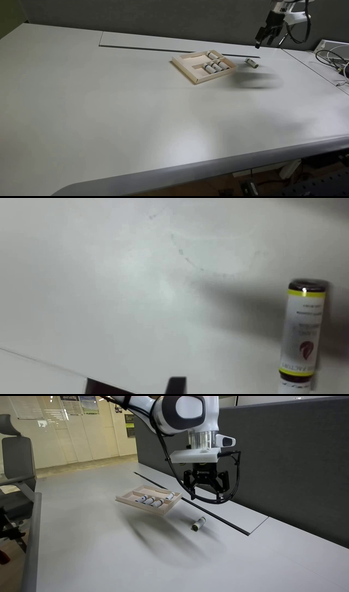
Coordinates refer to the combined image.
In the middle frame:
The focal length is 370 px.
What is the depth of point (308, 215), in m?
0.24
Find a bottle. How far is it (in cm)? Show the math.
Pixel: (303, 328)
Edges: (282, 337), (320, 342)
Span in pixels = √((320 - 282)² + (342 - 337)²) = 38 px
Physical span ≈ 2.5 cm
Distance = focal length · physical span / span in pixels = 370 · 2.5 / 38 = 24.3 cm
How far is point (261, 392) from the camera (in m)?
0.28
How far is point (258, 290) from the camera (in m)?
0.26
